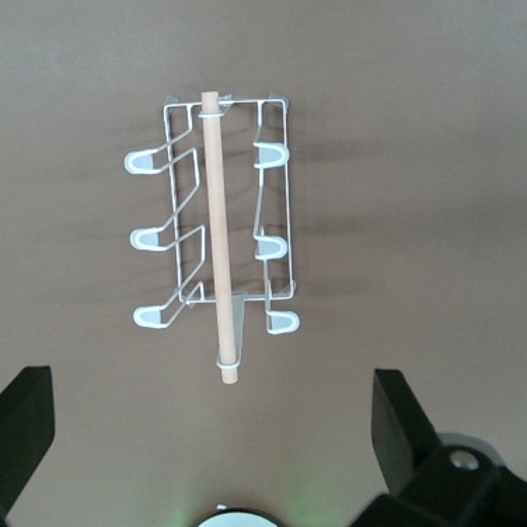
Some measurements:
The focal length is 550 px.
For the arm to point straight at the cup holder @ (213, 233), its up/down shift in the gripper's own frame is 0.008 meters up.
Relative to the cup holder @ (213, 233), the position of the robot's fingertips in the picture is lower.
